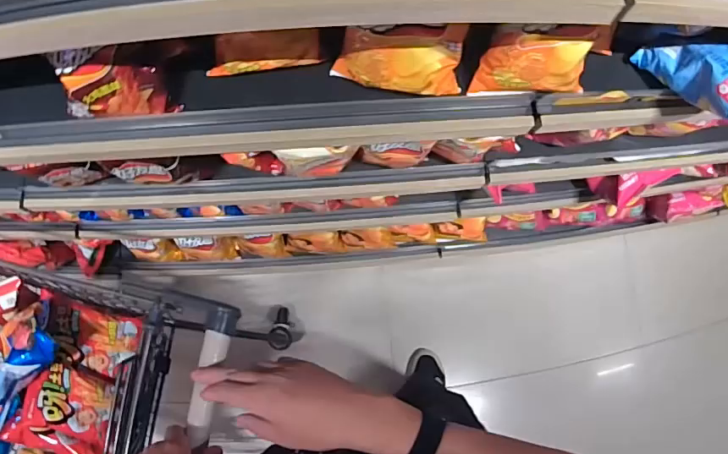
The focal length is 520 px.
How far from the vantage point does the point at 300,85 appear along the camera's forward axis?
2.177 ft

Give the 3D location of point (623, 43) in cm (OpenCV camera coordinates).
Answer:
(40.6, -27.3, 70.4)

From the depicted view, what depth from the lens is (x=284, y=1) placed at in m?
0.400

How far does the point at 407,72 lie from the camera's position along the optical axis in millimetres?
611

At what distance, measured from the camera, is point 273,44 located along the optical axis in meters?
0.616

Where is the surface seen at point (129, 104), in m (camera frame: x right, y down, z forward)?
(-0.290, -0.141, 0.586)

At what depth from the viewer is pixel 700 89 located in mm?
611

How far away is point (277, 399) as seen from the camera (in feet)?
1.426

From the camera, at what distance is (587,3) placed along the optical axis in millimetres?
417

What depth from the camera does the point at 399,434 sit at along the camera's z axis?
0.420 m

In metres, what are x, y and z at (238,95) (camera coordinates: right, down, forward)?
(-0.166, -0.168, 0.656)

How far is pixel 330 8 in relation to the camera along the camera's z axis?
407 mm
